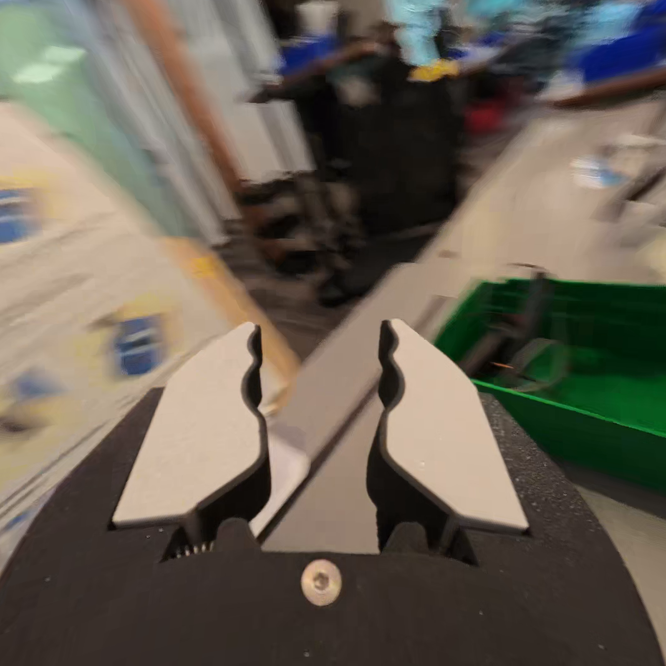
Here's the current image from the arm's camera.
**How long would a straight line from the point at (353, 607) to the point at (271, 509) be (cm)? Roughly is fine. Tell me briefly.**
Taking depth into account, the point at (353, 607) and the point at (271, 509) are 45 centimetres apart.

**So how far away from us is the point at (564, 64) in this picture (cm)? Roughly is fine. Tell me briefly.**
The point at (564, 64) appears at a camera distance of 469 centimetres.

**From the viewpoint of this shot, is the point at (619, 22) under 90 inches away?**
no

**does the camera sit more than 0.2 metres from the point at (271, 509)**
yes

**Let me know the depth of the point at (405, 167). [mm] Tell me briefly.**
The range from the camera to the point at (405, 167) is 1494 millimetres.

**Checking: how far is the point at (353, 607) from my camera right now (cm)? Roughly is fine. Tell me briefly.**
From the viewpoint of this photo, the point at (353, 607) is 5 centimetres away.

